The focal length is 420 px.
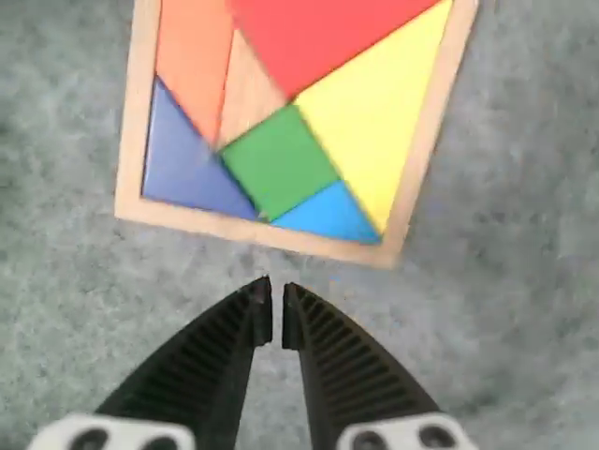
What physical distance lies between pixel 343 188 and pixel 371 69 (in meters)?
0.047

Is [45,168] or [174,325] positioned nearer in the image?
[45,168]

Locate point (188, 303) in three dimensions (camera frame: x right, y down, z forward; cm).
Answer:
(-5.6, 3.6, 19.6)

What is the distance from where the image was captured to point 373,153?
0.563ft

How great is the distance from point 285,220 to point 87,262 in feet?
0.297

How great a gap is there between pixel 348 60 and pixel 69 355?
0.183 m

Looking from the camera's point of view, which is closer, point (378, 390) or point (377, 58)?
point (378, 390)

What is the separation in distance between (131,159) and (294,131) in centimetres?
6.5

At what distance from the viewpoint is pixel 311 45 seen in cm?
15.7

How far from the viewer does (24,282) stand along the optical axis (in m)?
0.188

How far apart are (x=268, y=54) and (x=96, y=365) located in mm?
162

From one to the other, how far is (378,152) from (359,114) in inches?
0.67

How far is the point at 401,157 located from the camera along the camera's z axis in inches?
6.81

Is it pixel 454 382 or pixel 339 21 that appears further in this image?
pixel 454 382

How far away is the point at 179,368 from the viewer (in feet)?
0.296

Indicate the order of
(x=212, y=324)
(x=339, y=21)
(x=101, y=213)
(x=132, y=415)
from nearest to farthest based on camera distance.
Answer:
(x=132, y=415) < (x=212, y=324) < (x=339, y=21) < (x=101, y=213)

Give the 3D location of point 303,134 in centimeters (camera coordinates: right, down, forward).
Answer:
(-0.2, -3.6, 16.6)

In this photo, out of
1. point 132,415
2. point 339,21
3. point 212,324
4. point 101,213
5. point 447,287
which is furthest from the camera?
point 447,287

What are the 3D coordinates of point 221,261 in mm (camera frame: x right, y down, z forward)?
(-40, 16, 191)

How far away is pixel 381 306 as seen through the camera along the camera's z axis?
0.667ft

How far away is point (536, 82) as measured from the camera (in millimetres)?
176

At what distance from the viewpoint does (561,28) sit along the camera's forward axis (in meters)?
0.170

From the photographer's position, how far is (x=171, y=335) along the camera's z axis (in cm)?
20.0
